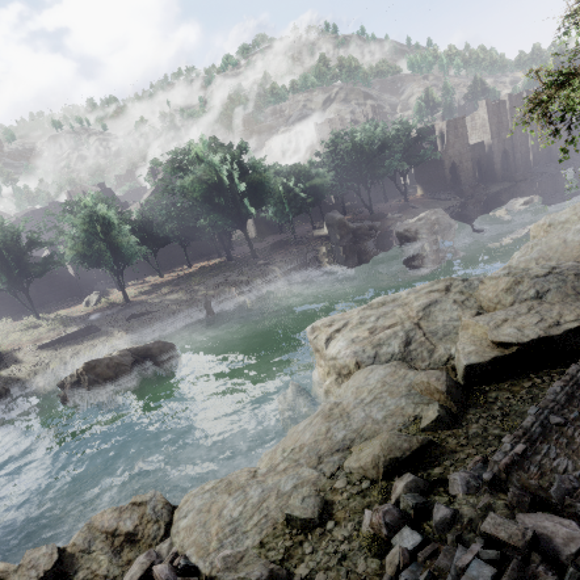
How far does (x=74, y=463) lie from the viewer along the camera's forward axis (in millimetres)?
16274

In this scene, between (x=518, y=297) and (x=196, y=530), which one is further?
(x=518, y=297)

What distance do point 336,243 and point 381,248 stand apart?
4.81m

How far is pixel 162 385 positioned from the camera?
22.3 m

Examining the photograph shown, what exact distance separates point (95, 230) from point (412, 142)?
44.3 meters

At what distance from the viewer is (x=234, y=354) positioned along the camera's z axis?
2419cm

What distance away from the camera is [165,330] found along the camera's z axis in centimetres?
2938

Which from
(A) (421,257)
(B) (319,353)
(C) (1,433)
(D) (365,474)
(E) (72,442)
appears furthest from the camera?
(A) (421,257)

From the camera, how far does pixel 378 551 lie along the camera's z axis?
21.4ft

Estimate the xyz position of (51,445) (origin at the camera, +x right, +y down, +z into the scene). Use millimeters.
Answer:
(-10488, 6842, 18353)

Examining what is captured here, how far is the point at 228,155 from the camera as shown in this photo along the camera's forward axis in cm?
3645

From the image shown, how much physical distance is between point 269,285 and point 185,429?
65.4 feet

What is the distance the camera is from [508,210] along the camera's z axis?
44811 millimetres

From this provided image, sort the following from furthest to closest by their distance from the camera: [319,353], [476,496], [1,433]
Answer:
1. [1,433]
2. [319,353]
3. [476,496]

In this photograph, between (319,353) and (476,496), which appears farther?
(319,353)

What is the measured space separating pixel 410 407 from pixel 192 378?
14.4m

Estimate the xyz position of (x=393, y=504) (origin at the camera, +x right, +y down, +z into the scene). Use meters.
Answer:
(1.78, 3.71, 7.25)

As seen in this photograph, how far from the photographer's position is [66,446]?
59.2 feet

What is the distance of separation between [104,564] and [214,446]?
22.8 feet

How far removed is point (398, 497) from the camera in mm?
7299

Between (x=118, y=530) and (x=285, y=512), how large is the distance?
435cm

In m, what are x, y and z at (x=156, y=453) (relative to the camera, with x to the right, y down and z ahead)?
(-4.95, 6.06, 15.49)
